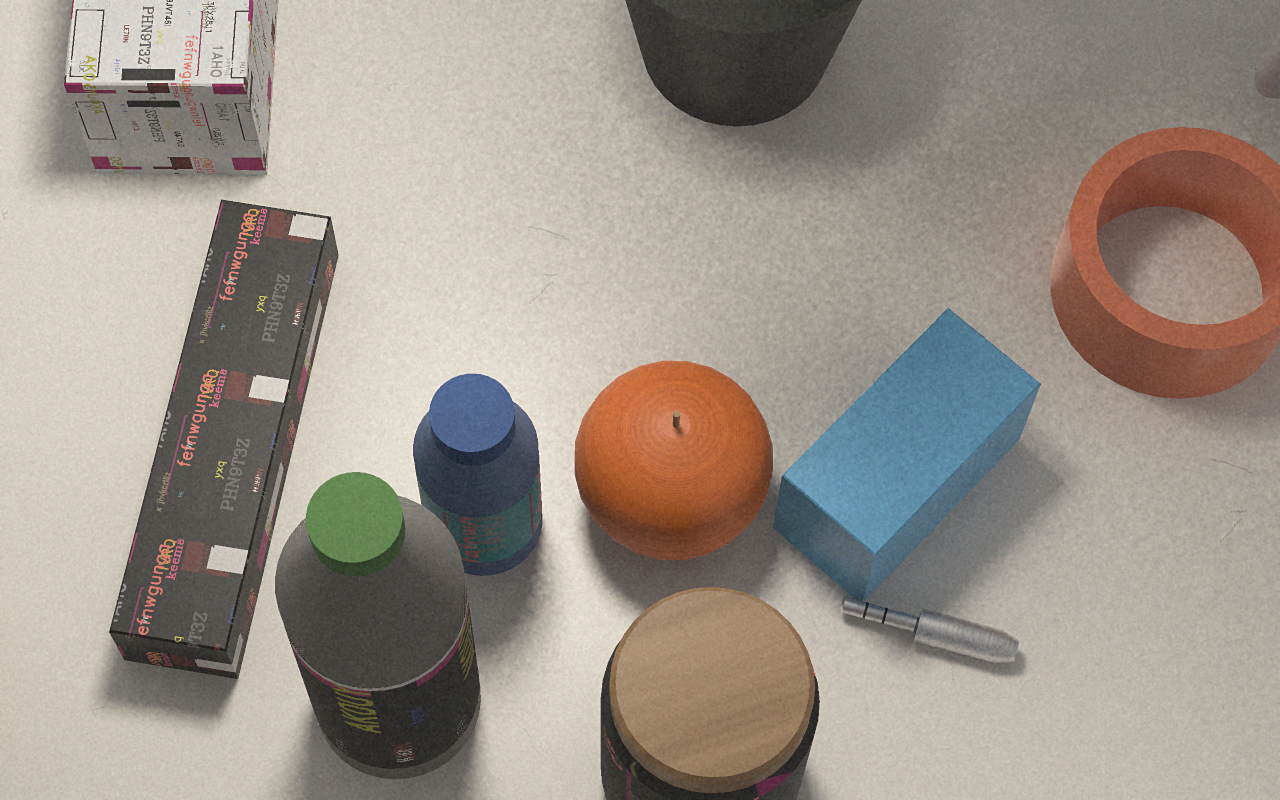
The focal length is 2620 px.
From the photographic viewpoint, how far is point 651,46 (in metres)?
1.047

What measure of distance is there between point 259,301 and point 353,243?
64mm

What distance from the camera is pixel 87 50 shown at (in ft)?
3.331

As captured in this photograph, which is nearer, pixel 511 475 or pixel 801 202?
pixel 511 475

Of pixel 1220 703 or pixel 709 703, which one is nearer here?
pixel 709 703

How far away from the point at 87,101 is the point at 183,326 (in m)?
0.097

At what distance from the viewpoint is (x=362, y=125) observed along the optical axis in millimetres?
1088

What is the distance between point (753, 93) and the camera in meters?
1.053

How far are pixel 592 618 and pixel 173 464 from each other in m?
0.169

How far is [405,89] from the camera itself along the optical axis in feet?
3.592

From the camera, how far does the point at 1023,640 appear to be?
1.004 m

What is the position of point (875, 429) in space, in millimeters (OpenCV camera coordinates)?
(88, 11, 976)

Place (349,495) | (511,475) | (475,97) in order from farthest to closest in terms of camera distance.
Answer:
(475,97)
(511,475)
(349,495)

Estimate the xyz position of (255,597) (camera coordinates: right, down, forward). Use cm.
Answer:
(-14.7, 7.5, 100.1)

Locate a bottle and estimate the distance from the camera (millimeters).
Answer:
[380,627], 841 millimeters

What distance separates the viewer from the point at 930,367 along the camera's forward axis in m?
0.987

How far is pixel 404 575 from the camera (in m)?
0.834

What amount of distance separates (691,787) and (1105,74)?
1.293 ft
